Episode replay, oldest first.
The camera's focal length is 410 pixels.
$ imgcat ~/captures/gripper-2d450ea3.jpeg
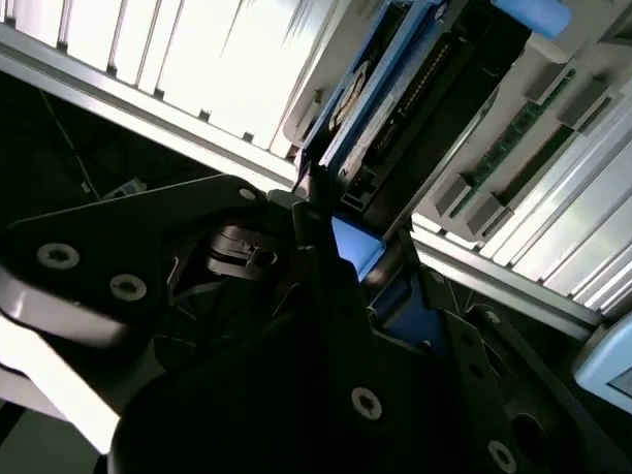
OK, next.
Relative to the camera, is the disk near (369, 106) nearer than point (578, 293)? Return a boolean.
true
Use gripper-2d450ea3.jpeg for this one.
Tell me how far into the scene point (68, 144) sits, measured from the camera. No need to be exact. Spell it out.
one hundred eighteen centimetres
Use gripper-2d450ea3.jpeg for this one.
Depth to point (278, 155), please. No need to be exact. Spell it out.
thirty-five centimetres
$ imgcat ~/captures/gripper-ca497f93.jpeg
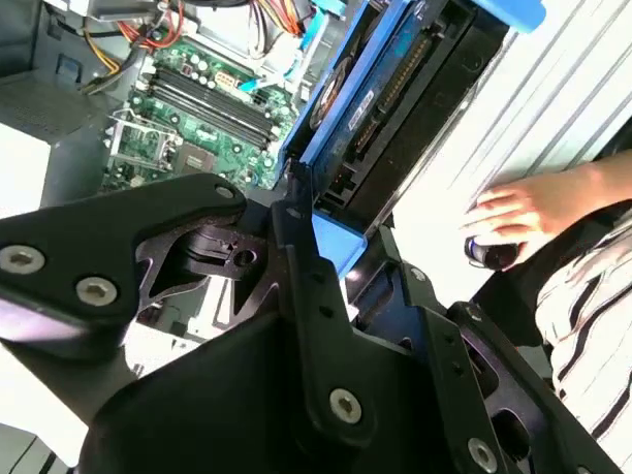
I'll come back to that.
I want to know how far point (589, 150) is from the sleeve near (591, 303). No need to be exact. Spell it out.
twenty-five centimetres
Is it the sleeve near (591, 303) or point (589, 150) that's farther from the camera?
the sleeve near (591, 303)
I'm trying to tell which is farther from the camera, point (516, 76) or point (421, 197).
point (421, 197)
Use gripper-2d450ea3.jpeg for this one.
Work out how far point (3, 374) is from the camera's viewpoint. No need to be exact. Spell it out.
seven centimetres
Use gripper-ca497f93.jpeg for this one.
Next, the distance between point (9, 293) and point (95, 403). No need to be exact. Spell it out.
two centimetres
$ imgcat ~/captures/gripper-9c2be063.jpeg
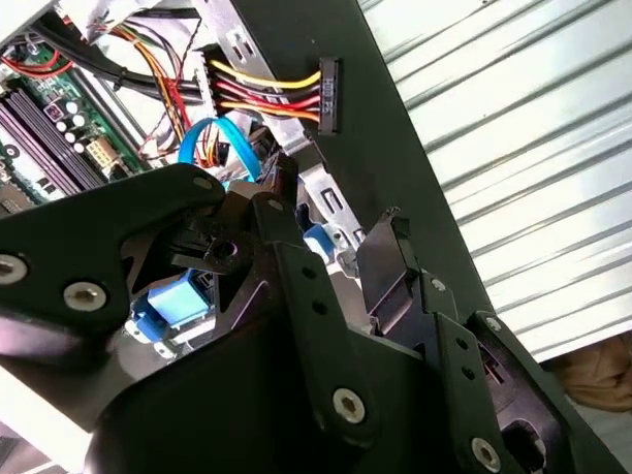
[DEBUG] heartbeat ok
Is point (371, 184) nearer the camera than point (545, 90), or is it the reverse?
point (371, 184)
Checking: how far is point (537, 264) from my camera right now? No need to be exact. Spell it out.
forty centimetres
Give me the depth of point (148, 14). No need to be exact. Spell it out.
twenty-eight centimetres
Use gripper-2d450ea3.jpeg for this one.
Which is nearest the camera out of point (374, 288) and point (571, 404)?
point (571, 404)
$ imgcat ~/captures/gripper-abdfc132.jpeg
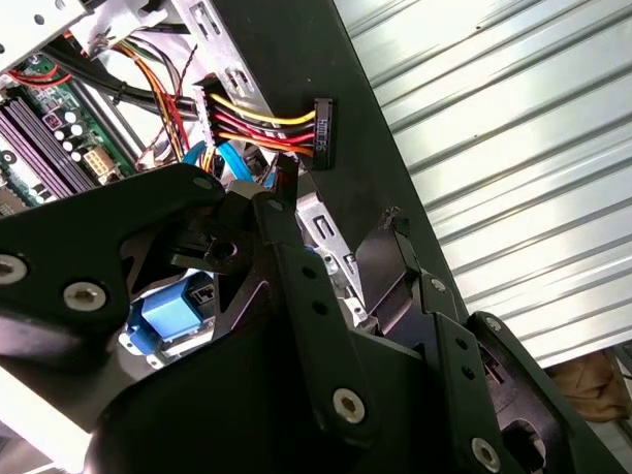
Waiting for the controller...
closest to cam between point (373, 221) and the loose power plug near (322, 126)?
the loose power plug near (322, 126)
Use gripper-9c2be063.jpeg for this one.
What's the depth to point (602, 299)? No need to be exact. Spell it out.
forty-two centimetres
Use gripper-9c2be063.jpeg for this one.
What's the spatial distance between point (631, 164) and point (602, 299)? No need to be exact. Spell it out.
fifteen centimetres
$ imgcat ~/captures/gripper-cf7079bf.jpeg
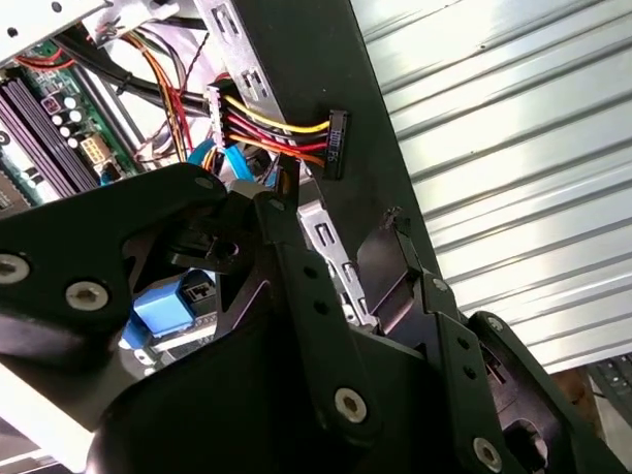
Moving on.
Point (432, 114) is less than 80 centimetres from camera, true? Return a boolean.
true
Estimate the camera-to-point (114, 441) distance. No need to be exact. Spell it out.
five centimetres
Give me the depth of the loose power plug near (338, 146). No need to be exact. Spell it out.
fourteen centimetres
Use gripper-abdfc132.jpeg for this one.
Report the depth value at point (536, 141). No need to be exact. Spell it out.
thirty-four centimetres
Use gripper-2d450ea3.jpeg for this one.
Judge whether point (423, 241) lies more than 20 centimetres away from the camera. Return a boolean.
true
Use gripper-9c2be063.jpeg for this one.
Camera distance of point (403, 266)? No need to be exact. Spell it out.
thirteen centimetres
